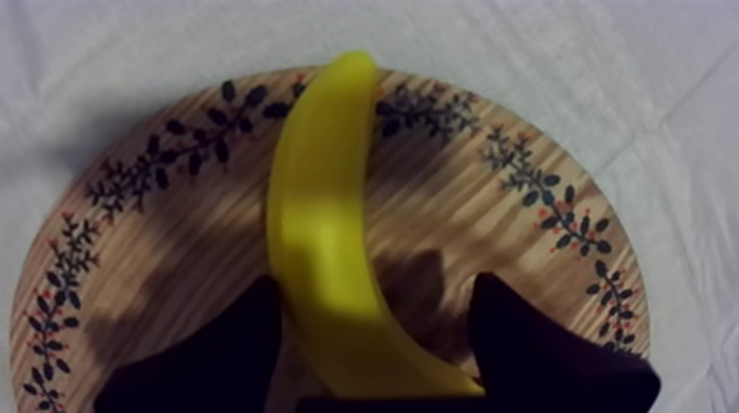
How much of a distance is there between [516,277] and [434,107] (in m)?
0.080

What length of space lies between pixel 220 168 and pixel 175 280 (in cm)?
4.8

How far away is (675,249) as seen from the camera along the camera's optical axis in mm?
195

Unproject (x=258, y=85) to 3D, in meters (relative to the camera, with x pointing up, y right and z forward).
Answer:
(0.046, -0.040, 0.148)

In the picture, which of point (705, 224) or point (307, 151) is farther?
point (705, 224)

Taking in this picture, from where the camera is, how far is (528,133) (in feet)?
0.537

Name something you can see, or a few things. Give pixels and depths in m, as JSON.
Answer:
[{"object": "round wooden board", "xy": [143, 253], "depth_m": 0.148}, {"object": "banana", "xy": [319, 220], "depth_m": 0.130}]

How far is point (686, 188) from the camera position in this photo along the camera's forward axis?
19.5 cm

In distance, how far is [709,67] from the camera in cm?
19.8

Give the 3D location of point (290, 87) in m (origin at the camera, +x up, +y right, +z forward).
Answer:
(0.045, -0.028, 0.150)

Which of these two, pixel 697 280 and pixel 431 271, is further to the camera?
pixel 697 280

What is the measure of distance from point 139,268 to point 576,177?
185 millimetres

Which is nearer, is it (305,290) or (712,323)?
(305,290)

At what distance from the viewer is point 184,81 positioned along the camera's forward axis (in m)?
0.153

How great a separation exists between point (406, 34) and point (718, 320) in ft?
0.875

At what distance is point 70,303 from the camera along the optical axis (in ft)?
0.465

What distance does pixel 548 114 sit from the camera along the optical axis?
178 mm

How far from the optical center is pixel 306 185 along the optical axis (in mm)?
131
